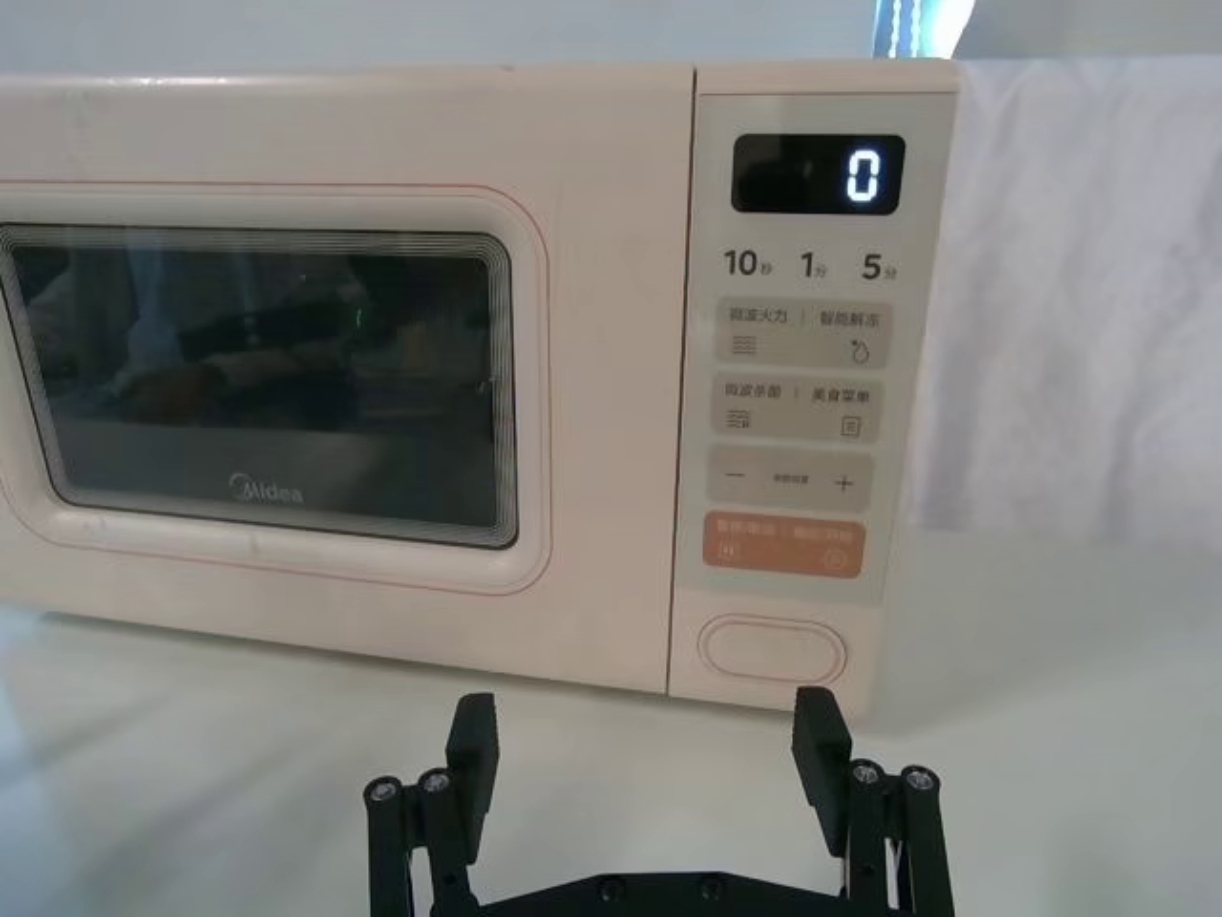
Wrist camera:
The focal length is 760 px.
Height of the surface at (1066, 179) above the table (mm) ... 222
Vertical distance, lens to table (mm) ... 214
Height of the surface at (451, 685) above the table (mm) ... 0
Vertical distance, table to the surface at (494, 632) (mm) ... 33
